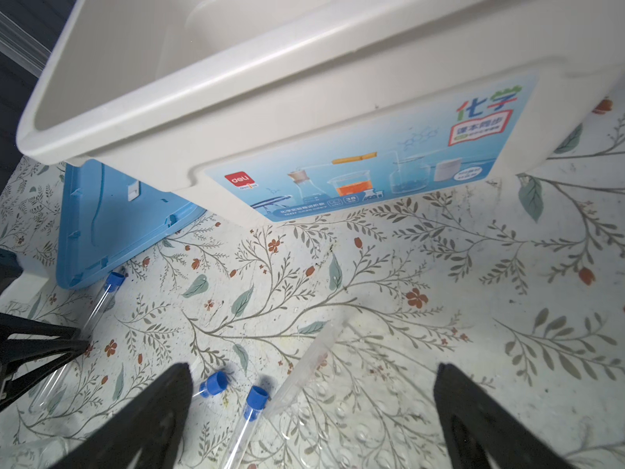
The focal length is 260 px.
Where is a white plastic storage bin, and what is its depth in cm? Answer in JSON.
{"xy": [279, 110], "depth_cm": 11.9}
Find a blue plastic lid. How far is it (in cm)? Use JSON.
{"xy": [216, 383], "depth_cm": 22.3}
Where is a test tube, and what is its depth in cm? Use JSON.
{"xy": [112, 284], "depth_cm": 31.6}
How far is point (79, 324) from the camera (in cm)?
32.2
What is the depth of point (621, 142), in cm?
19.1
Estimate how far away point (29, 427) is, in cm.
29.4
